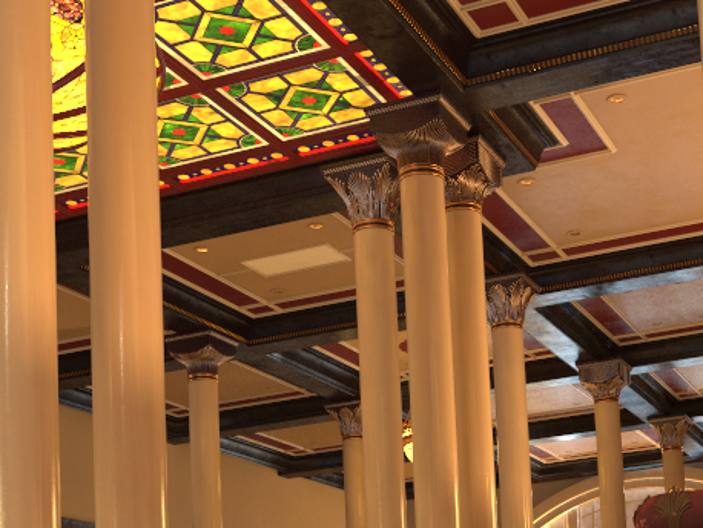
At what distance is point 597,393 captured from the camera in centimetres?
1853

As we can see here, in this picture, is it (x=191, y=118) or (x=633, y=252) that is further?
(x=633, y=252)

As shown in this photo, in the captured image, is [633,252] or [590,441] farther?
[590,441]

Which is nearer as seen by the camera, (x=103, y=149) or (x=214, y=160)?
(x=103, y=149)

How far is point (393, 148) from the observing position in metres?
11.2

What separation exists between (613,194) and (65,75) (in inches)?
227

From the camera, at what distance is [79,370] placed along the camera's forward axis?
60.4 feet

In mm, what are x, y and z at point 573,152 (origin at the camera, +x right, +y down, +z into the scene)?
(2044, -1025, 12868)

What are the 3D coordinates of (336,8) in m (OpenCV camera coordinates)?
(-0.10, -1.68, 9.86)

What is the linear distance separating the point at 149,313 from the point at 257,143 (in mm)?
5676

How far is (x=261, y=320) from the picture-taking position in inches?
678

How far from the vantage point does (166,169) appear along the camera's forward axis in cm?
1299

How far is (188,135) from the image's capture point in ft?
40.5

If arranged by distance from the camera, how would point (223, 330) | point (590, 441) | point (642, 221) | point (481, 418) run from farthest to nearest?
point (590, 441) → point (223, 330) → point (642, 221) → point (481, 418)

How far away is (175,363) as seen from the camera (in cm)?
1795

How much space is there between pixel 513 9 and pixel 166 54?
2.65 meters

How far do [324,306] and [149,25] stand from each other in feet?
31.0

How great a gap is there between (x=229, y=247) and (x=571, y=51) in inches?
214

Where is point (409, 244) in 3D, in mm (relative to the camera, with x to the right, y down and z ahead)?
(445, -143, 10896)

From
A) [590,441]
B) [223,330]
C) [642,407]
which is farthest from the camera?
[590,441]

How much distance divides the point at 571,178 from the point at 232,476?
1228 cm

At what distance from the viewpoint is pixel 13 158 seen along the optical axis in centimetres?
640

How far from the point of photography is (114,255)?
23.1 feet
